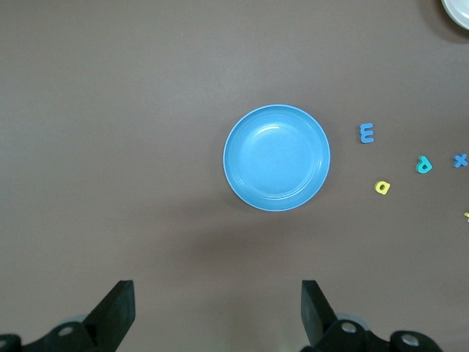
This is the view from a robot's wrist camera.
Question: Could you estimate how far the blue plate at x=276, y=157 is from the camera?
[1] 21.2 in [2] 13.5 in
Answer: [1]

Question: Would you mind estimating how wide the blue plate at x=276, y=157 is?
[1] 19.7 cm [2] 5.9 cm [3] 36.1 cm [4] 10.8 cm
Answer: [1]

